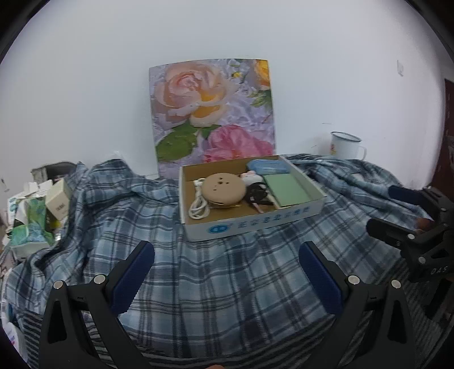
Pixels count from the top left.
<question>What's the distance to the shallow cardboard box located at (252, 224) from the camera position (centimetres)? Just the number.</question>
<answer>24.5</answer>
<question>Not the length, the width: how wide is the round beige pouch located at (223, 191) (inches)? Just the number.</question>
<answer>3.0</answer>
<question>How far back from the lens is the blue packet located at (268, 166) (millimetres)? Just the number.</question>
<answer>359</answer>
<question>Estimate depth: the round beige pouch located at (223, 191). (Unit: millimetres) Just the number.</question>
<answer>294</answer>
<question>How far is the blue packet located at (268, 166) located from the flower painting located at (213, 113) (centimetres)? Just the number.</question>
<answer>17.4</answer>
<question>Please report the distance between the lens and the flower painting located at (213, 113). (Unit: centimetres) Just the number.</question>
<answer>37.2</answer>
